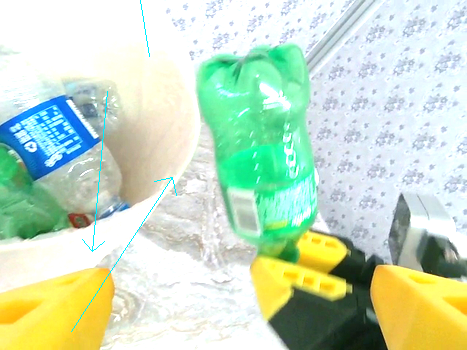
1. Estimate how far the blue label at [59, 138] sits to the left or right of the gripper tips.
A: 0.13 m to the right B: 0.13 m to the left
B
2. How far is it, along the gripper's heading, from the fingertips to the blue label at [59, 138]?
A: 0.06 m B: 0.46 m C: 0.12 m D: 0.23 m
C
